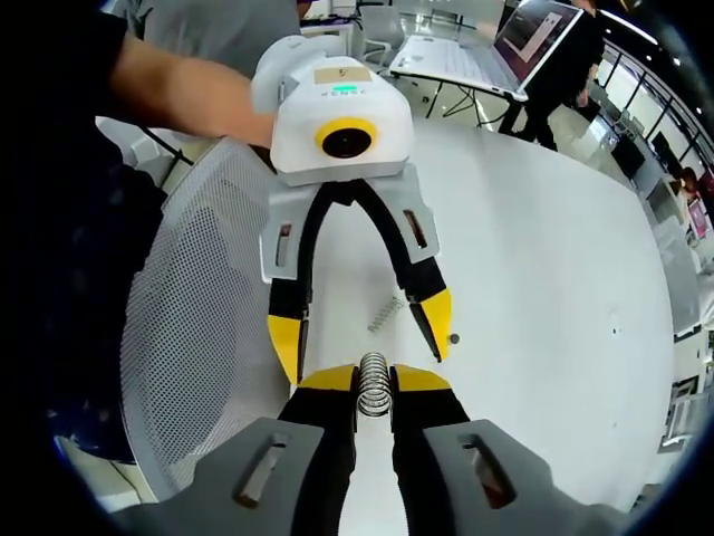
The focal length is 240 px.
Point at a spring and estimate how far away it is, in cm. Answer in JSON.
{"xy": [387, 312], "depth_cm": 28.3}
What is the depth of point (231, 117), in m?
0.17
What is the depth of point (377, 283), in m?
0.30
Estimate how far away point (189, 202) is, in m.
0.17
